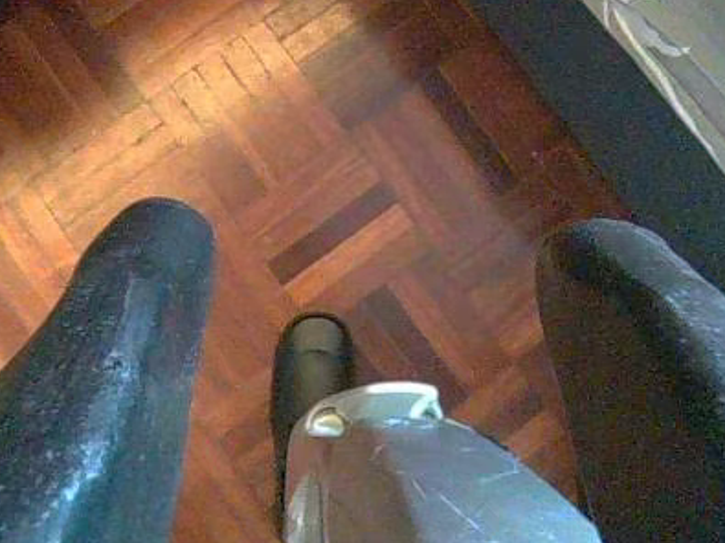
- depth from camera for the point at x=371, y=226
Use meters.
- 0.656 m
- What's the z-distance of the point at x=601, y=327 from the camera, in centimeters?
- 8.8 cm
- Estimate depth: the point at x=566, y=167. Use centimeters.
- 66.2 cm
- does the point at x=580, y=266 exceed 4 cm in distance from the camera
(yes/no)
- yes
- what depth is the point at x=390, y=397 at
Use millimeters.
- 357 mm
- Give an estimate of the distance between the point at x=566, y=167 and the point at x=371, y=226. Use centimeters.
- 18.0 cm
